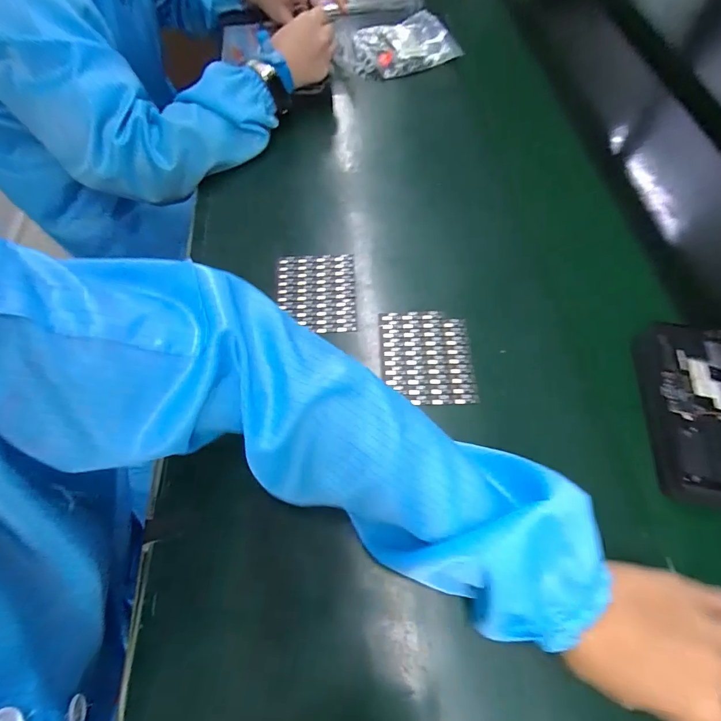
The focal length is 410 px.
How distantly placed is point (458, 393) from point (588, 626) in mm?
186

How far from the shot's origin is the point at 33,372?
17.7 centimetres

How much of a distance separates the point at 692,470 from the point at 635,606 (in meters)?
0.136

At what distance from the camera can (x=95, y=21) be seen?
17.56 inches

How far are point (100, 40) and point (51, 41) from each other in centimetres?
5.3

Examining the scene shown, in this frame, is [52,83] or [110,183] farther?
[110,183]

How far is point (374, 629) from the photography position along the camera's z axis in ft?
0.957

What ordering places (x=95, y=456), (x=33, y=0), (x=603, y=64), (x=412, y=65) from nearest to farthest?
1. (x=95, y=456)
2. (x=33, y=0)
3. (x=412, y=65)
4. (x=603, y=64)

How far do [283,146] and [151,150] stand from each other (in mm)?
169

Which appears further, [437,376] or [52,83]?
[52,83]

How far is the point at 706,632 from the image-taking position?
23.2cm

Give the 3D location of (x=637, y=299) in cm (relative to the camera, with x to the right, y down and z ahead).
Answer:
(39.5, -8.7, 58.9)

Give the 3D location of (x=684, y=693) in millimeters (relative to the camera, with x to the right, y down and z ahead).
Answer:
(168, 173, 214)

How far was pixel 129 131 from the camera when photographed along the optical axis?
1.472 feet

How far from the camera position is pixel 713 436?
0.325 meters

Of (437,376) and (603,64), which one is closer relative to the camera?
(437,376)

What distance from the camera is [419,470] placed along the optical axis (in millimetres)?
243

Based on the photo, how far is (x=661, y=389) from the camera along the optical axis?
351 millimetres

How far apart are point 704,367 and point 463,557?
0.291m

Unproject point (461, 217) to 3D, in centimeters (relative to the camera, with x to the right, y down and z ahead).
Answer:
(13.8, -19.5, 56.4)

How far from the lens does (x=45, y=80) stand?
0.422m

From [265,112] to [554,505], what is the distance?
0.528 m

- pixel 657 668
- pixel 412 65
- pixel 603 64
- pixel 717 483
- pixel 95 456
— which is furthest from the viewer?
pixel 603 64
